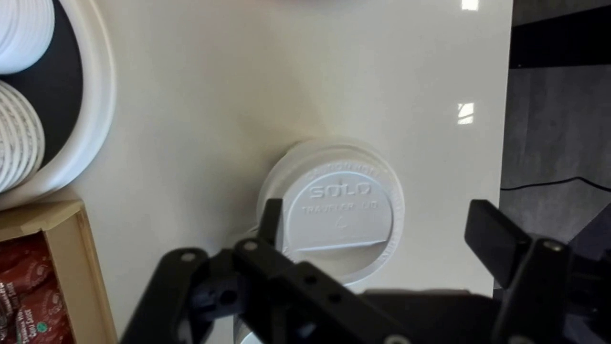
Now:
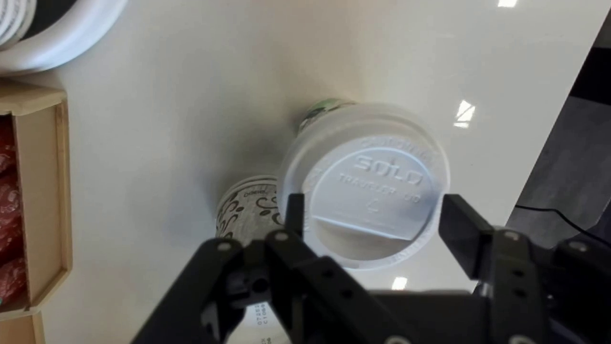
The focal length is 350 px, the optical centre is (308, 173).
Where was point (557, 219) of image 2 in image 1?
[588, 187]
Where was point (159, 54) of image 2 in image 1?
[149, 147]
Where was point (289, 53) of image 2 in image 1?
[254, 115]
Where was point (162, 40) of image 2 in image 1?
[148, 136]
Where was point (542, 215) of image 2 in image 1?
[572, 186]
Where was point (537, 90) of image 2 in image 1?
[477, 81]
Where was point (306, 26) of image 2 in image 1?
[260, 89]
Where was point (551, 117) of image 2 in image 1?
[500, 100]
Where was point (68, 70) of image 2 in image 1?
[81, 182]
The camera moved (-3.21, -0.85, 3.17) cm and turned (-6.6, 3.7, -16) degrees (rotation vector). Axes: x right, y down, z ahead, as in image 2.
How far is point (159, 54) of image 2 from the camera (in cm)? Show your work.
Match in image 1: (149, 147)
Lens distortion: small
With the camera's turn undone = (149, 147) rotated by (6.6, -3.7, 16) degrees = (137, 56)
Disparity in x = 137 - 159 = -22 px
Pixels from centre = 137 - 308 = -171 px
Depth = (focal length · move right - pixels from centre · move ahead) / disparity = (350 · (-3.21) - (-171) · 3.17) / (-22) = (-1123.5 - (-542.07)) / (-22) = -581.43 / (-22) = 26.4 cm
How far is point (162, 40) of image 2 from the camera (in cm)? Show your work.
Match in image 1: (148, 136)
Lens distortion: small
With the camera's turn undone = (148, 136) rotated by (6.6, -3.7, 16) degrees = (139, 44)
Disparity in x = 139 - 162 = -23 px
Pixels from centre = 139 - 308 = -169 px
Depth = (focal length · move right - pixels from centre · move ahead) / disparity = (350 · (-3.21) - (-169) · 3.17) / (-23) = (-1123.5 - (-535.73)) / (-23) = -587.77 / (-23) = 25.6 cm
